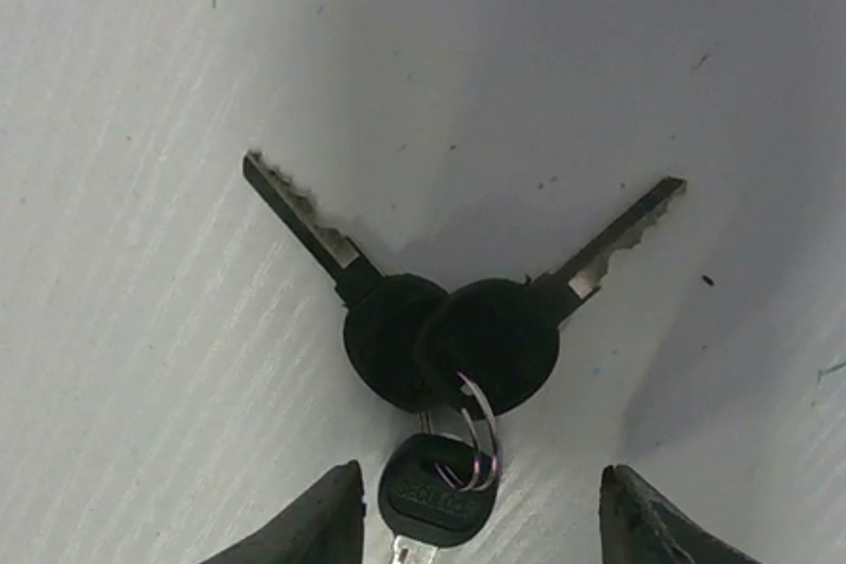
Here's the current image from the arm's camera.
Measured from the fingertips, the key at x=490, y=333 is 2.7 centimetres away.
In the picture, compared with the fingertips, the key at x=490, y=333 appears higher.
